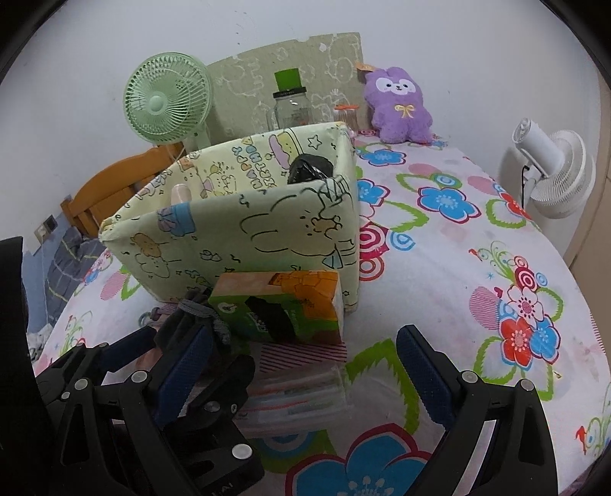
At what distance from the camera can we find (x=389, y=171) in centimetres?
31.8

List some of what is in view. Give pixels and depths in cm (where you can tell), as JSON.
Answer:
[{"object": "flowery sheet", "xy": [438, 275], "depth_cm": 16.8}, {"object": "clear plastic packet", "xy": [298, 397]}]

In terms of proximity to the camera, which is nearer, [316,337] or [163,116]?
[316,337]

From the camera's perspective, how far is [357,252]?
0.425 ft

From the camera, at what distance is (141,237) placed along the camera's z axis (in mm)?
132

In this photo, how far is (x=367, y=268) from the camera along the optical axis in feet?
0.622

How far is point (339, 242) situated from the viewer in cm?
11.8

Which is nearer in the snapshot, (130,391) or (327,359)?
(130,391)

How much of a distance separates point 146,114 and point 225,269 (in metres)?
0.454

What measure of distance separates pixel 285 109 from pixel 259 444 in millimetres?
516

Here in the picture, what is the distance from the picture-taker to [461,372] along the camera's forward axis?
6.6 centimetres

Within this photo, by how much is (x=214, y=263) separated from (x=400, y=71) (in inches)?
23.35

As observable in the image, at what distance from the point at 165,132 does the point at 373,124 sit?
0.450 metres

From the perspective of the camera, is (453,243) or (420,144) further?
(420,144)

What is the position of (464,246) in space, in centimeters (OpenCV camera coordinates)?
(15.1, -1.4, 18.3)

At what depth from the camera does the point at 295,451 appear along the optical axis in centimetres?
9.9

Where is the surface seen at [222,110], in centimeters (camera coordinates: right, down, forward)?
(-22.8, -42.4, 53.4)

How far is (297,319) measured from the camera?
0.417ft
